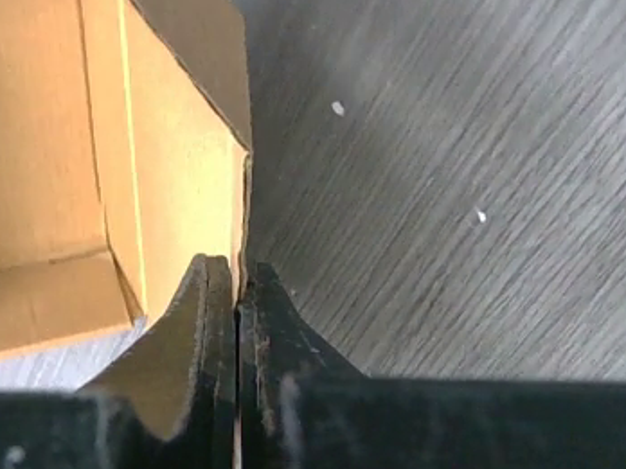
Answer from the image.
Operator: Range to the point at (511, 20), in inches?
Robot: 7.8 in
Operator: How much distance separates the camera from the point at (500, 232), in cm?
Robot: 20.9 cm
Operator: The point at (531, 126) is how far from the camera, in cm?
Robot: 19.9 cm
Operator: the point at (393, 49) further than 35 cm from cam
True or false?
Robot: false
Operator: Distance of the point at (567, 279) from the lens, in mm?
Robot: 199 mm
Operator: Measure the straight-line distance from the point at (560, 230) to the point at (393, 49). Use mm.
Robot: 75 mm
